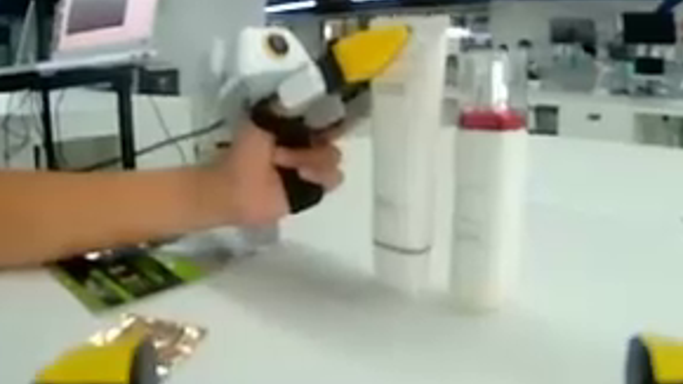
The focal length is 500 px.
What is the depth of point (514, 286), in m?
0.328
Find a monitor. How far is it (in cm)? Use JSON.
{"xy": [107, 8], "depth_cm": 84.5}
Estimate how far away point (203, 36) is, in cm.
477.8
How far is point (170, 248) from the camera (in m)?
0.390
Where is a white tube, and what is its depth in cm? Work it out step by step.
Position in the image: (406, 93)
Endpoints: (375, 153), (434, 155)
Size in the image = √((434 - 375)² + (155 - 153)²) = 59 px
Actual size ≈ 3.8 cm
Distance from the camera = focal length × actual size / size in the image = 500 × 3.8 / 59 = 32.2 cm
